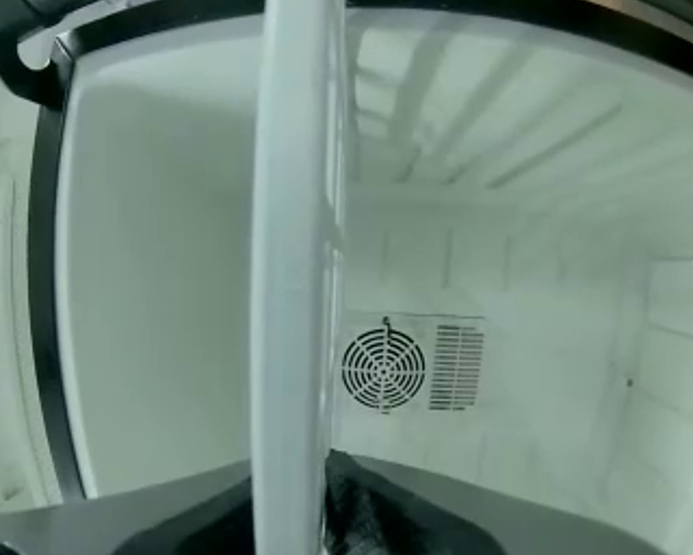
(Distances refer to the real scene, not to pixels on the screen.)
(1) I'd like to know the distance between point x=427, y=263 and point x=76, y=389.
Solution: 11.0 inches
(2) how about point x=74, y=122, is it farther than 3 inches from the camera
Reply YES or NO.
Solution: YES
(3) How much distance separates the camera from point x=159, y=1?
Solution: 3.6 inches
